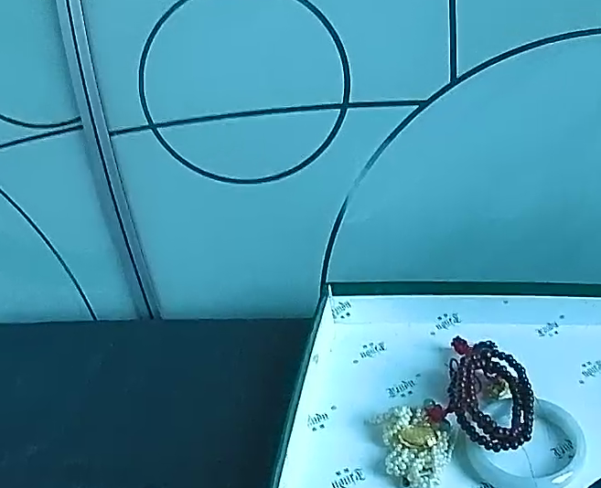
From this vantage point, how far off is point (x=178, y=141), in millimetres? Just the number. 407
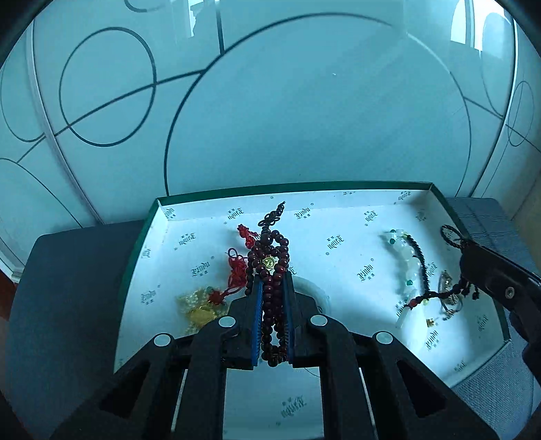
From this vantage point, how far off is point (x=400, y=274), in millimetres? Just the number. 167
